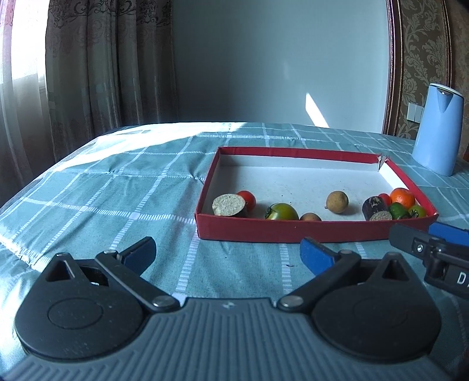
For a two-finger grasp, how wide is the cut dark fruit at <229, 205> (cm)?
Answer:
about 3.4 centimeters
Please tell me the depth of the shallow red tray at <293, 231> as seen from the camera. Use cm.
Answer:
about 20.0 centimeters
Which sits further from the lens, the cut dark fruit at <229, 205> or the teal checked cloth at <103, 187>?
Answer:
the teal checked cloth
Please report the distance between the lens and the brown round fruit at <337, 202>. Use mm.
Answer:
about 241 millimeters
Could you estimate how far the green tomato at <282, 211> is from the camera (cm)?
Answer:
about 21.0 centimeters
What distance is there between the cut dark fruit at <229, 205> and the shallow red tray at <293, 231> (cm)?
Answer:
about 6.8 centimeters
